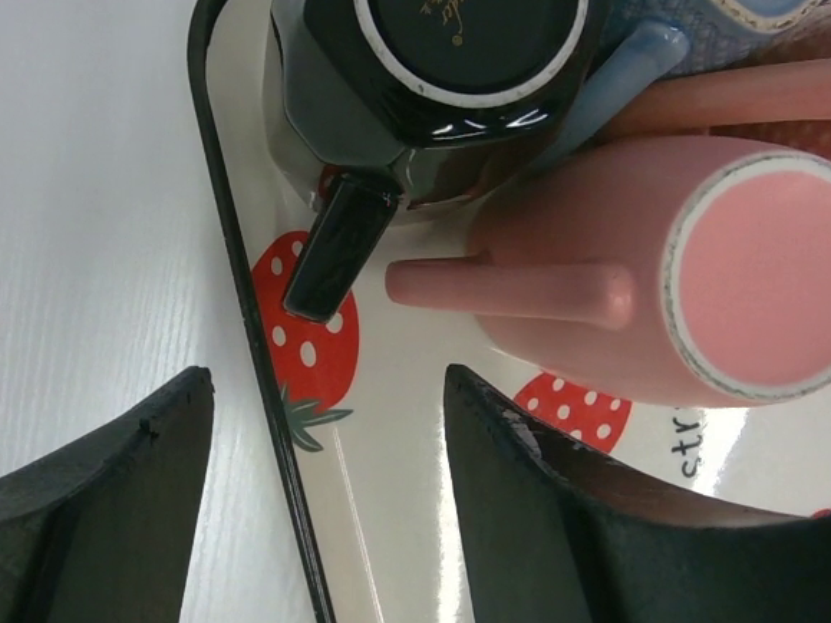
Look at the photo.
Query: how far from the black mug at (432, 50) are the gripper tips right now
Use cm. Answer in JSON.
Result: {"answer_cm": 7.7}
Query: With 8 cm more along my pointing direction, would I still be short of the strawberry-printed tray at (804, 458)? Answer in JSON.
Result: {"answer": false}
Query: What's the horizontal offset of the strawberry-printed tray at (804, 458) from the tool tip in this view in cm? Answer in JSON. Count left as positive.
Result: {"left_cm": -19.9}
